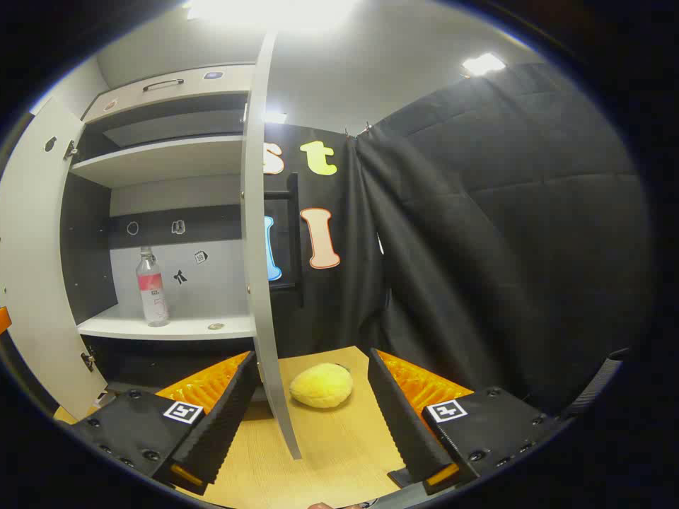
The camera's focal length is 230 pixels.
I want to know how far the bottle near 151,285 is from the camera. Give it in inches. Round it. About 13 in from the camera.
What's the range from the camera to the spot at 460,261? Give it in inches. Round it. Its depth is about 30 in.
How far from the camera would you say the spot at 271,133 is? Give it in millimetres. Somewhere near 997 mm.
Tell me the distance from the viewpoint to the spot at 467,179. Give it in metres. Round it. I'd say 0.71 m.
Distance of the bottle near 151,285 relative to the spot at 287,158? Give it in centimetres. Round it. I'd say 93 cm.
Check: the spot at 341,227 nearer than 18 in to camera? no
